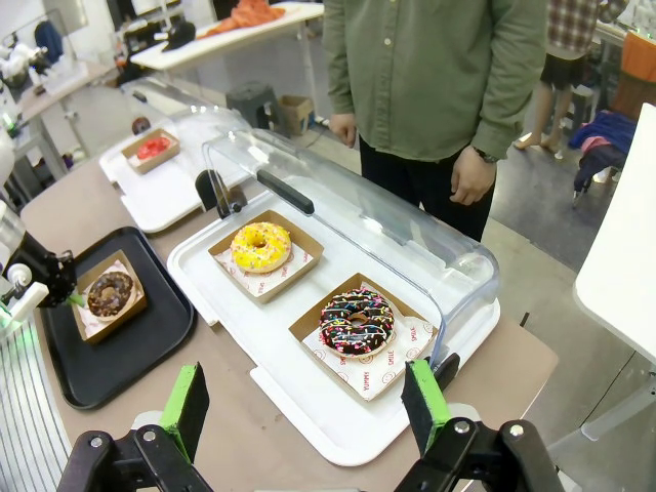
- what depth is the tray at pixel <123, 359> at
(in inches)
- Looks like 19.3 in.
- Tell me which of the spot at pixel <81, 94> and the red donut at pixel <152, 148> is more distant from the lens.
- That's the spot at pixel <81, 94>.
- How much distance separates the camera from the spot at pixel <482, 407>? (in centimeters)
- I'd say 39.7 cm.
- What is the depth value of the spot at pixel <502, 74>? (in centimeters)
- It's roughly 52.6 cm from the lens.
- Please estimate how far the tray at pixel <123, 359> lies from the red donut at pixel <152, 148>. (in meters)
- Roughly 0.583 m.
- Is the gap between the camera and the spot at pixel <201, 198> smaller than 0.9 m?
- yes
